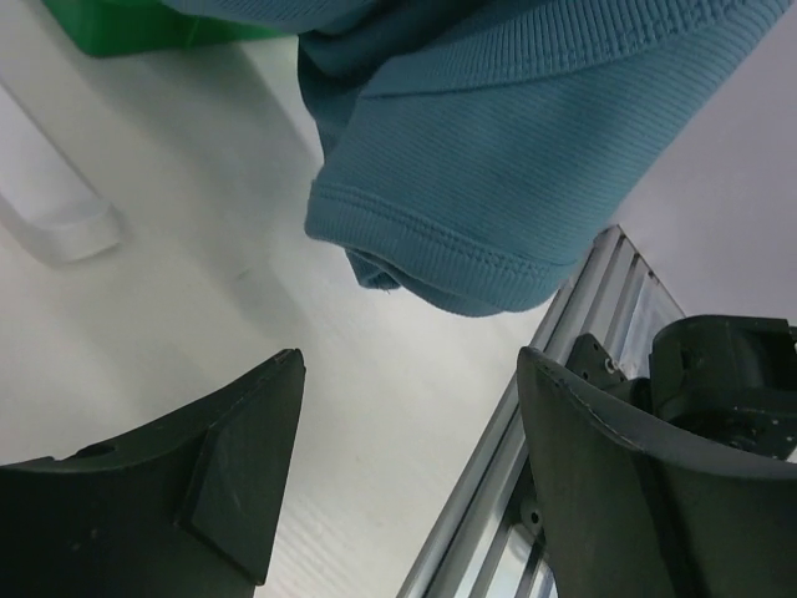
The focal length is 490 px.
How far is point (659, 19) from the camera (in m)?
0.11
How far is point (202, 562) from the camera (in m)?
0.08
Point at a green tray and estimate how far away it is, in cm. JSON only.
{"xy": [106, 28], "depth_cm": 23.1}
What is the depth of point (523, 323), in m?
0.40
